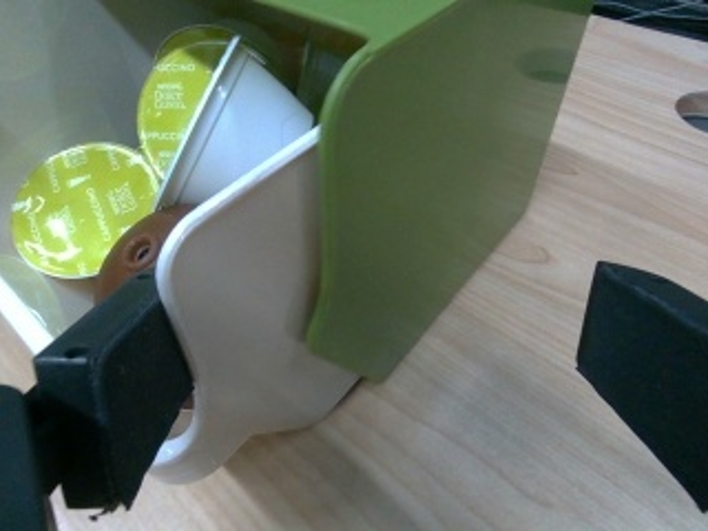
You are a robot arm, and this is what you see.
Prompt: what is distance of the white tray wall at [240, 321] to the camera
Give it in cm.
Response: approx. 8.9 cm

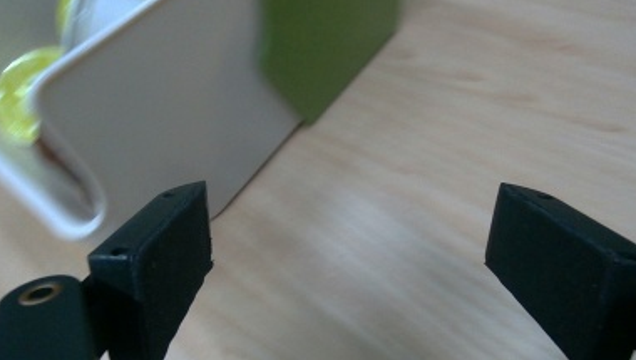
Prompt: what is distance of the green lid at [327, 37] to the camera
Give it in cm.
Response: approx. 19.7 cm

